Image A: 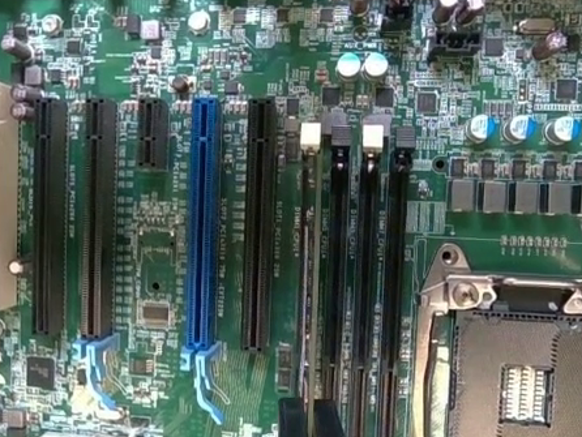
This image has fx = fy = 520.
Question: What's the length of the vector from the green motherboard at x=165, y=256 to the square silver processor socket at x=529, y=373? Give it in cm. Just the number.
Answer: 13.8

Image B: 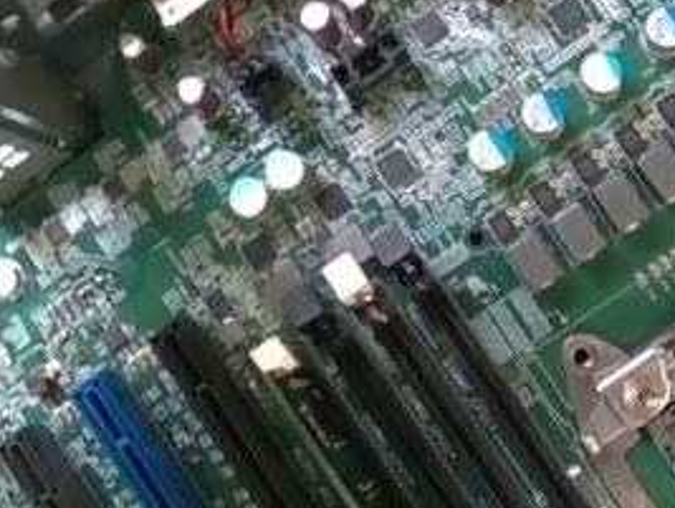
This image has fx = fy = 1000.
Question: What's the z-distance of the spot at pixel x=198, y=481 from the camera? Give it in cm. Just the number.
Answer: 21.3

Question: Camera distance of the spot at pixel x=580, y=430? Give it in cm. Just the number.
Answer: 19.9

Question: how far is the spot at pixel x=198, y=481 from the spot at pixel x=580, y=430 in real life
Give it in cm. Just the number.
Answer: 8.2

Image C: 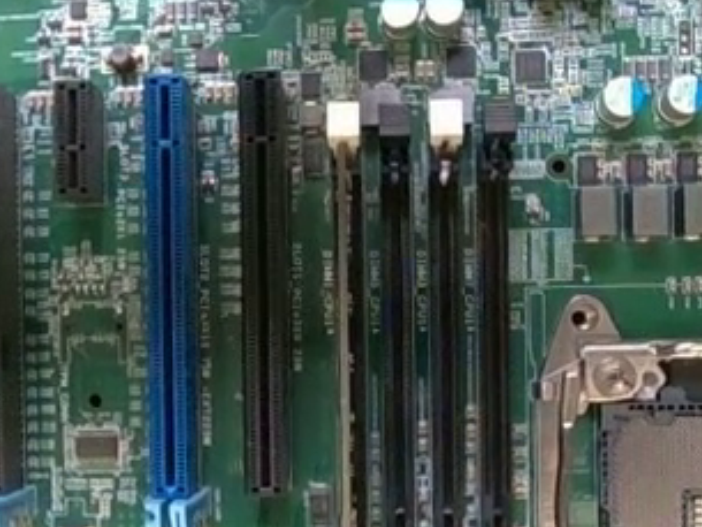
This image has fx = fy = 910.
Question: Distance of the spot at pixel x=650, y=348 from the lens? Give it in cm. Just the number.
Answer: 19.2

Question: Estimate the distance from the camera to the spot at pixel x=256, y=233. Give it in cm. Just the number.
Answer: 19.3

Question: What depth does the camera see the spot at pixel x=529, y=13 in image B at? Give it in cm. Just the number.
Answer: 20.6

